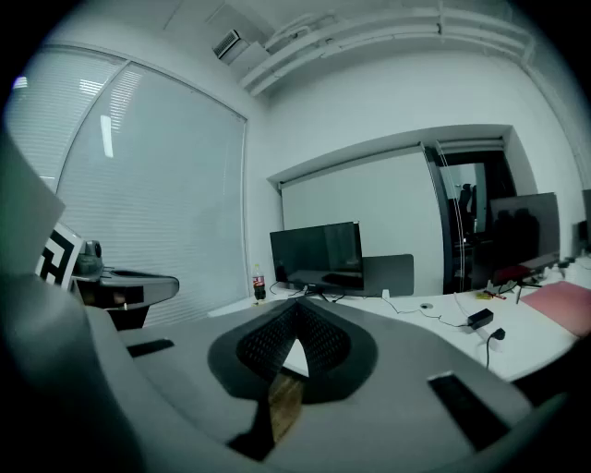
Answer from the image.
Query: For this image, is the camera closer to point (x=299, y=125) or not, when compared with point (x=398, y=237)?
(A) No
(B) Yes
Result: A
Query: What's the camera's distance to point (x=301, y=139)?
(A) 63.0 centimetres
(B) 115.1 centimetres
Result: B
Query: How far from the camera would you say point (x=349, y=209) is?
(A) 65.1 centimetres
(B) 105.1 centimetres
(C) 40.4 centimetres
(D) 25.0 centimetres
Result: B
